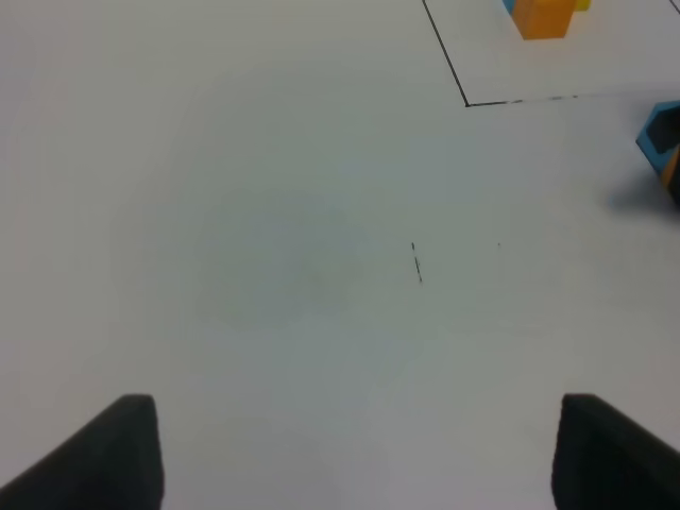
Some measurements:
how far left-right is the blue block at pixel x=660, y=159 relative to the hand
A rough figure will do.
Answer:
24 cm right
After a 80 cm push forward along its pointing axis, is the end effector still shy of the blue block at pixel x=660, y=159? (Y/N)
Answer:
N
